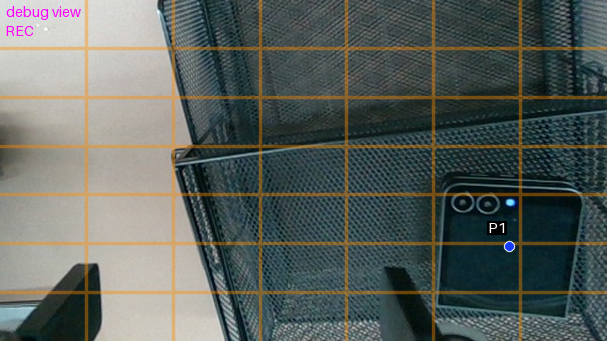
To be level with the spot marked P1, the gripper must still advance 0.095 meters.
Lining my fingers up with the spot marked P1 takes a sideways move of 0.141 meters right.
